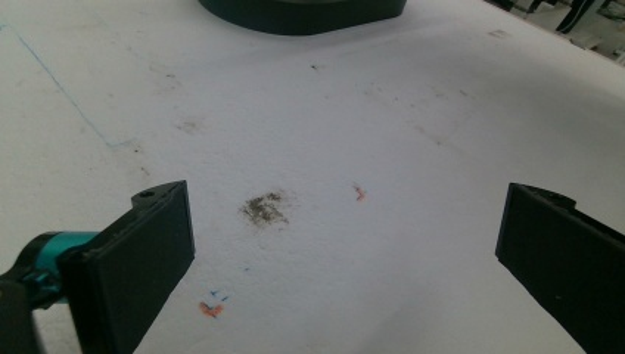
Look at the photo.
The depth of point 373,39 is 0.352 metres.
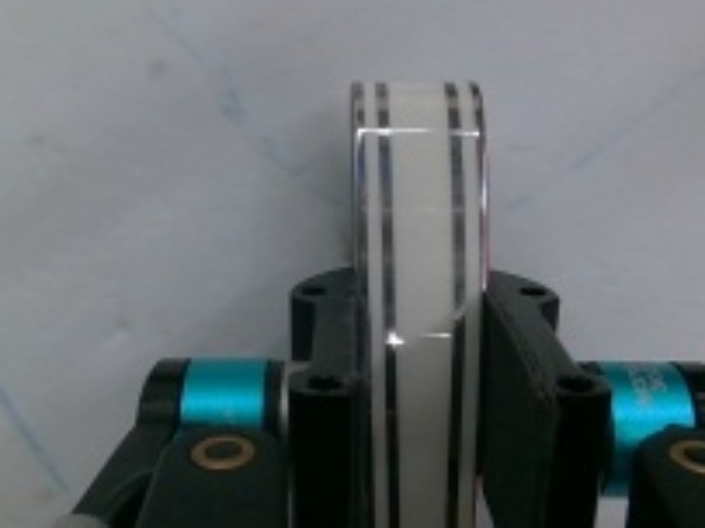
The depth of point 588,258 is 0.117 metres.
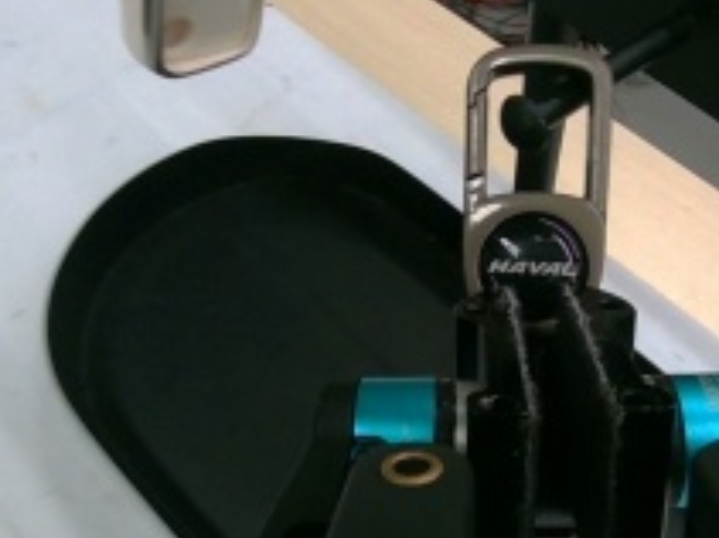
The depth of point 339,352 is 0.295 metres.
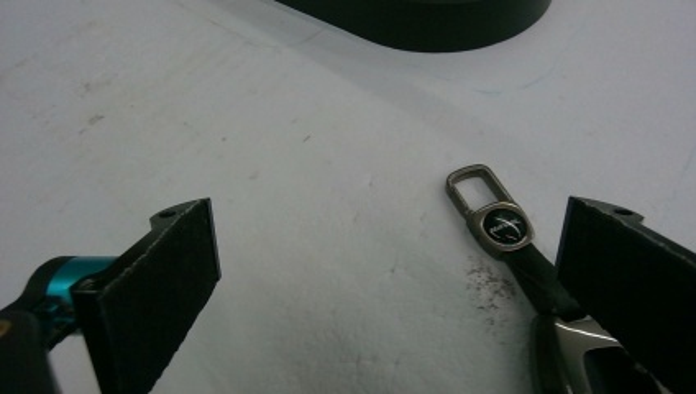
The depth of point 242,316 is 0.136 metres.
